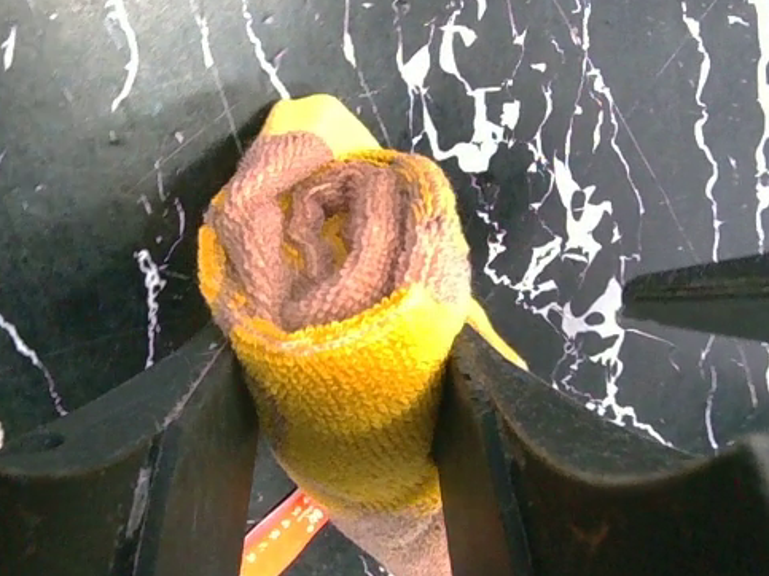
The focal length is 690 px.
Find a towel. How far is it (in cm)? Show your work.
Position in the image: (333, 266)
Edge pixels: (255, 399), (477, 302)
Size in the image = √((477 − 255)² + (399 − 302)²) = 242 px
Physical size ≈ 4.0 cm
Distance from the camera = focal length × physical size ÷ size in the image = 690 × 4.0 ÷ 242 = 11.4 cm
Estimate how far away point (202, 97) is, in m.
0.14
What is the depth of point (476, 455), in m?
0.09
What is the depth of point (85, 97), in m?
0.13
